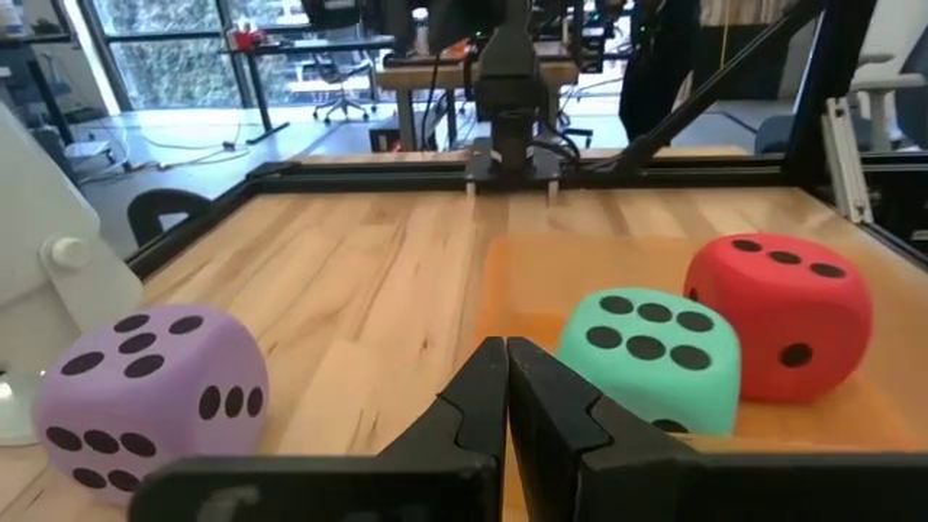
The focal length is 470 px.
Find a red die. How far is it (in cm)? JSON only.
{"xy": [788, 290], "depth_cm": 25.2}
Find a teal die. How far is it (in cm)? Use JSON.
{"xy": [648, 345], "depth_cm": 21.7}
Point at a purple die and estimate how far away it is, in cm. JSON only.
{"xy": [152, 393], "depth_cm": 21.1}
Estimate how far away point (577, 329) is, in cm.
23.1
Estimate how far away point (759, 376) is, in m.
0.27
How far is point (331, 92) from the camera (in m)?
4.34
